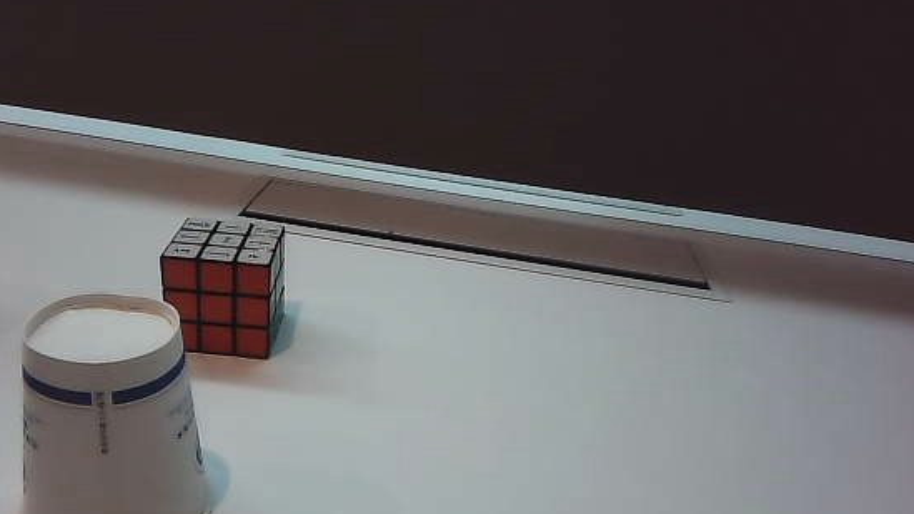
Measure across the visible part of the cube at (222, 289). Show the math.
True size ≈ 7.8 cm
Edge pixels: (222, 220), (222, 353)
Size in the image = 353 - 220 = 133 px
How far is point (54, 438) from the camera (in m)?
0.264
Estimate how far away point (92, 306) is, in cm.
28.8
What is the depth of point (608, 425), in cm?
40.7
